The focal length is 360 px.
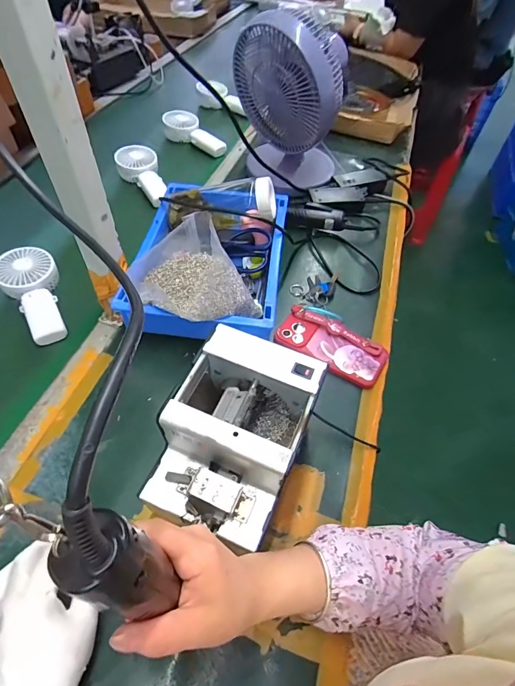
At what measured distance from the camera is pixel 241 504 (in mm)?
343

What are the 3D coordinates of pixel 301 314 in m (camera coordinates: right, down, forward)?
(0.070, -0.043, 0.580)

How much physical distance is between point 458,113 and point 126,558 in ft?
5.655

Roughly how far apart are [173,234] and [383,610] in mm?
475

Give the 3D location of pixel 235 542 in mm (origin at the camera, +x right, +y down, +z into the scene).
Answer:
(-20, 183, 325)

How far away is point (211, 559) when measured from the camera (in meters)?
0.239

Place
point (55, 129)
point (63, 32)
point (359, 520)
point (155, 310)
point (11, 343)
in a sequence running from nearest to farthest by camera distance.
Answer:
point (55, 129) < point (359, 520) < point (155, 310) < point (11, 343) < point (63, 32)

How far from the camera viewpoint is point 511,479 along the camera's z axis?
153.9 cm

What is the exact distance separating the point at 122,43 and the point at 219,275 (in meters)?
0.993

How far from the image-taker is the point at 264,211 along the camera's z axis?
57.4 centimetres

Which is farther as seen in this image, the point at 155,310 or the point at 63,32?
the point at 63,32

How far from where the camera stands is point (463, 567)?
289 mm

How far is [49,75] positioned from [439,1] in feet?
4.681

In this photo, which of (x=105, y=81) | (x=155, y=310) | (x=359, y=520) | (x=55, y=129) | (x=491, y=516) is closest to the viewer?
(x=55, y=129)

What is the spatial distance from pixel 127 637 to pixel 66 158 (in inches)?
16.59

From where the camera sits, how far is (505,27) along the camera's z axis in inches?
61.07

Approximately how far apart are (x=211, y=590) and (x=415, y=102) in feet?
4.262

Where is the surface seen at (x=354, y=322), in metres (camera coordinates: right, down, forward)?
(0.161, -0.033, 0.610)

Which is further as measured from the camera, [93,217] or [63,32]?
[63,32]

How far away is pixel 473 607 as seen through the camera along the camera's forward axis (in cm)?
24.3

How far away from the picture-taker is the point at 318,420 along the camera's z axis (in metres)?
0.470

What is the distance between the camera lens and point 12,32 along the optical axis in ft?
1.008

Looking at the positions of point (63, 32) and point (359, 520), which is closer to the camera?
point (359, 520)
